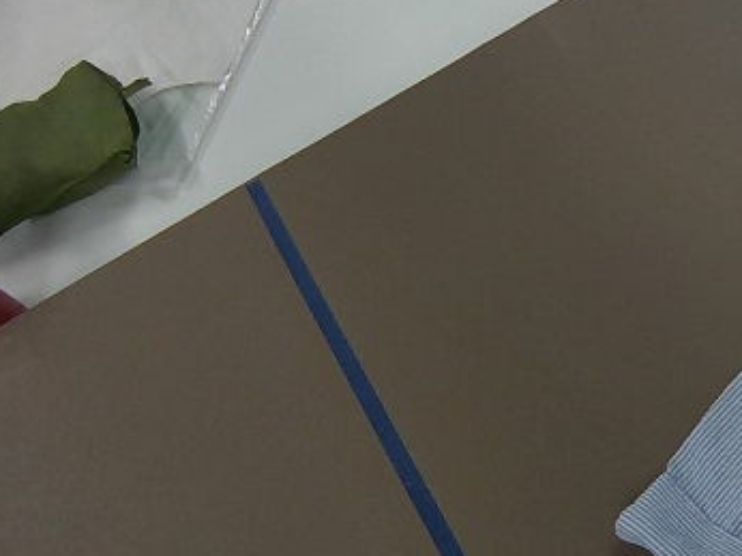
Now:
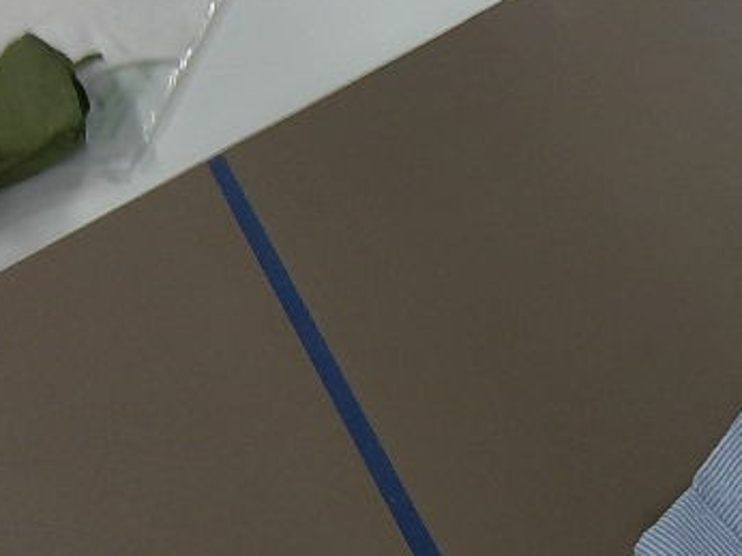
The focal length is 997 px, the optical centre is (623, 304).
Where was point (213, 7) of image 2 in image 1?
[248, 33]
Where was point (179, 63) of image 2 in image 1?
[218, 86]
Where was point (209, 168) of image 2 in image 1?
[247, 189]
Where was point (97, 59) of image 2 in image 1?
[145, 83]
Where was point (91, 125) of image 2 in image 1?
[141, 146]
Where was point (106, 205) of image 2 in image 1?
[156, 217]
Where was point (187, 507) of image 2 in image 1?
[234, 489]
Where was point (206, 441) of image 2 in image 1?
[250, 432]
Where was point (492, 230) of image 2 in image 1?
[496, 244]
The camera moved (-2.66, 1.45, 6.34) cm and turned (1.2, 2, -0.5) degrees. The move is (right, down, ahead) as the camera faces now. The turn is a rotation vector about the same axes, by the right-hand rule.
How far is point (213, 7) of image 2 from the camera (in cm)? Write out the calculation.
In image 1: (248, 33)
Lens distortion: small
Without the rotation = (248, 33) rotated by (-1.2, -2, 0.5) degrees = (212, 48)
Parallax in y = 48 - 7 = 41 px
Pixels from centre = 48 - 304 = -256 px
Depth = (focal length * move down - pixels from centre * move ahead) / parallax = (997 * 1.45 - (-256) * 6.34) / 41 = (1445.65 - (-1623.04)) / 41 = 3068.69 / 41 = 74.8 cm
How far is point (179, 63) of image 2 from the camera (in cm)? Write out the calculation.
In image 1: (218, 86)
Lens distortion: small
Without the rotation = (218, 86) rotated by (-1.2, -2, 0.5) degrees = (181, 101)
Parallax in y = 101 - 63 = 38 px
Pixels from centre = 101 - 304 = -203 px
Depth = (focal length * move down - pixels from centre * move ahead) / parallax = (997 * 1.45 - (-203) * 6.34) / 38 = (1445.65 - (-1287.02)) / 38 = 2732.67 / 38 = 71.9 cm
